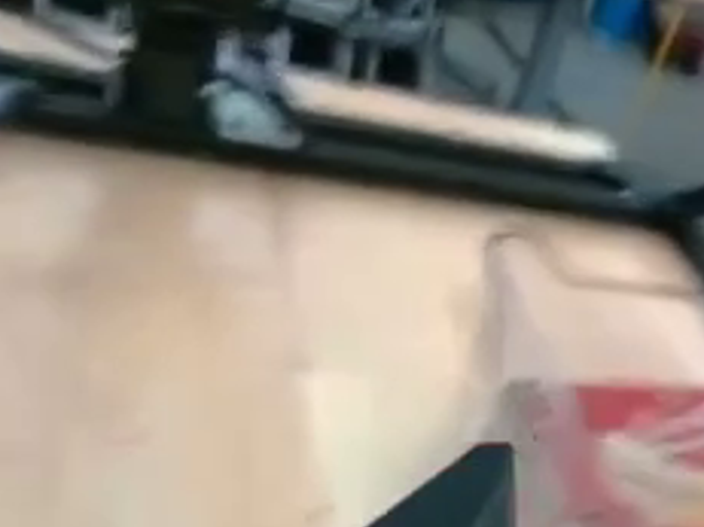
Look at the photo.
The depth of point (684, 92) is 169.1 in.
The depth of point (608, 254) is 27.0 in.
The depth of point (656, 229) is 29.0 in.
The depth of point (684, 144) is 143.5 in.
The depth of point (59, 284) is 20.0 in.
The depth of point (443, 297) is 22.9 in.
